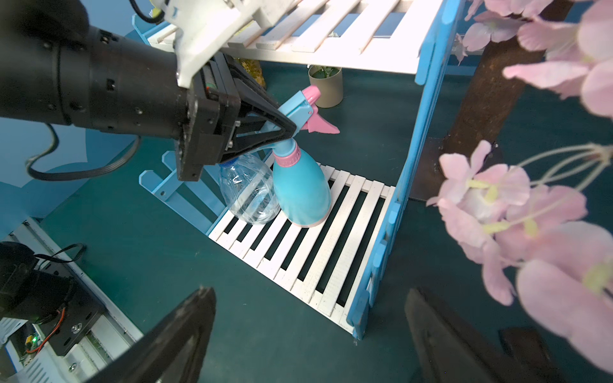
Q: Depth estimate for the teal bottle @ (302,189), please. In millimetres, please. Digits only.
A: 307
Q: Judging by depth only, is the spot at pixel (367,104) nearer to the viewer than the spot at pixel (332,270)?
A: No
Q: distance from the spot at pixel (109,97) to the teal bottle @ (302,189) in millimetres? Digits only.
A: 219
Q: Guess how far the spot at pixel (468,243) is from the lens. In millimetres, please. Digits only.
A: 89
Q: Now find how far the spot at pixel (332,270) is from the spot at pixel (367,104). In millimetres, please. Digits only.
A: 403
